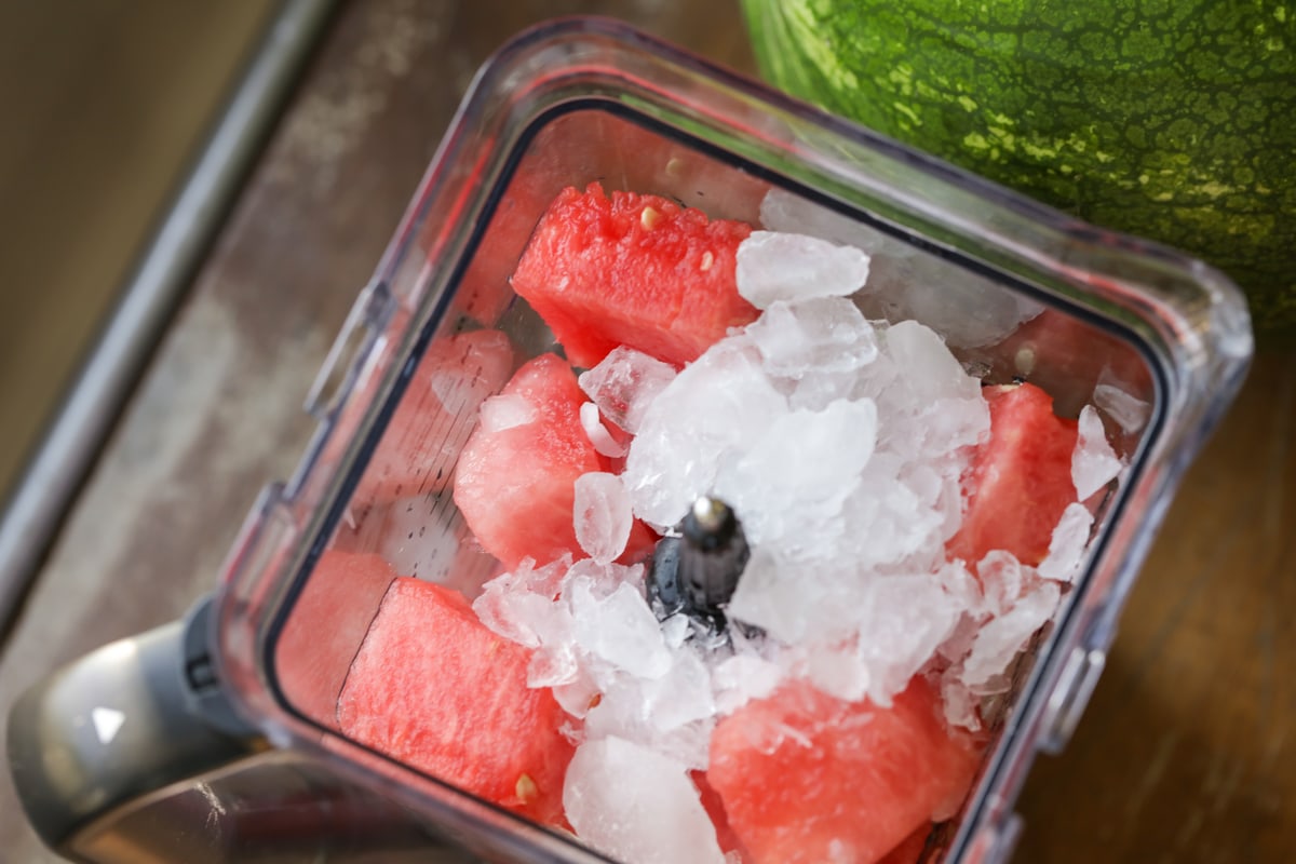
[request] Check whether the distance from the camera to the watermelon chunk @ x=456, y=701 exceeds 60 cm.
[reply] no
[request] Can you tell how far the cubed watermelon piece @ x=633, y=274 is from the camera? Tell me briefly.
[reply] About 43.7 cm.
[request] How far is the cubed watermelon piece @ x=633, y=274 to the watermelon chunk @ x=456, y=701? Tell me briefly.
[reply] I'd say 10.8 cm.
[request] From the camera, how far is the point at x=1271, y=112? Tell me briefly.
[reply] Somewhere near 44.5 cm.
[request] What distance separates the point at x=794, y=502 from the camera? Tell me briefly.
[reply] Approximately 41.6 cm.
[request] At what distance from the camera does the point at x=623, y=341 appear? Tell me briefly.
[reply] Estimated at 45.7 cm.
